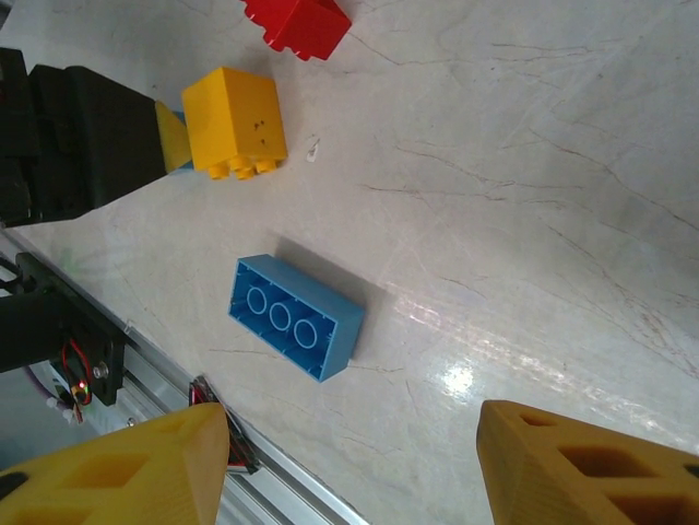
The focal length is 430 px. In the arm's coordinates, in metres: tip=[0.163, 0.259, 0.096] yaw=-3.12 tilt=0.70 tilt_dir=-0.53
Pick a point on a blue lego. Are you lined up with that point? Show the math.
Blue lego: pixel (309, 323)
Going straight down, the gripper lands at: (483, 333)
Offset right in the image: about -0.068 m
Offset up in the image: about -0.001 m
Image right, in the arm's axes = (cos(yaw), sin(yaw)) = (cos(-3.12), sin(-3.12)) = (-1.000, -0.022)
Image up, in the arm's axes = (-sin(yaw), cos(yaw)) = (0.022, -1.000)
Move = offset right * image right + offset up * image up = -0.068 * (-1.000, -0.022) + (-0.001) * (0.022, -1.000) = (0.068, 0.002) m
Goal = tip + move = (0.163, 0.259) + (0.068, 0.002) = (0.231, 0.261) m
Distance to move = sqrt(0.068^2 + 0.002^2) = 0.068 m
Lined up (within 0.02 m)? 0.068 >= 0.02, so no
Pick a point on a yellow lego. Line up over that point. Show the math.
Yellow lego: pixel (232, 106)
Going straight down, the gripper lands at: (483, 333)
Offset right in the image: about -0.101 m
Offset up in the image: about 0.092 m
Image right, in the arm's axes = (cos(yaw), sin(yaw)) = (cos(-3.12), sin(-3.12)) = (-1.000, -0.022)
Image up, in the arm's axes = (-sin(yaw), cos(yaw)) = (0.022, -1.000)
Move = offset right * image right + offset up * image up = -0.101 * (-1.000, -0.022) + 0.092 * (0.022, -1.000) = (0.103, -0.090) m
Goal = tip + move = (0.163, 0.259) + (0.103, -0.090) = (0.266, 0.169) m
Distance to move = sqrt(0.103^2 + (-0.090)^2) = 0.137 m
Lined up to begin with (within 0.02 m)? 0.137 >= 0.02, so no
